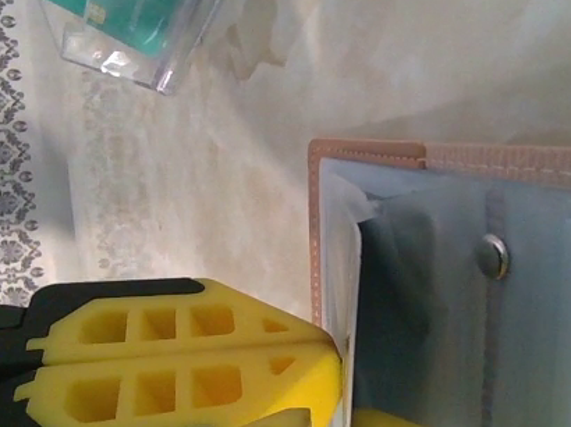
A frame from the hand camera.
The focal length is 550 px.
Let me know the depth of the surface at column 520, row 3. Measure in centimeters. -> Roughly 8.9 cm
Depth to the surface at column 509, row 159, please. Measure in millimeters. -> Roughly 94 mm
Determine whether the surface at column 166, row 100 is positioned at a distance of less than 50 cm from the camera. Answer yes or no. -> Yes
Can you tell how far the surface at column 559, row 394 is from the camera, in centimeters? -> Roughly 8.5 cm
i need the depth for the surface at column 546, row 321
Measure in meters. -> Roughly 0.087 m
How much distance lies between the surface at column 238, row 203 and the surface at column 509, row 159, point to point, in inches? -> Roughly 5.0 in
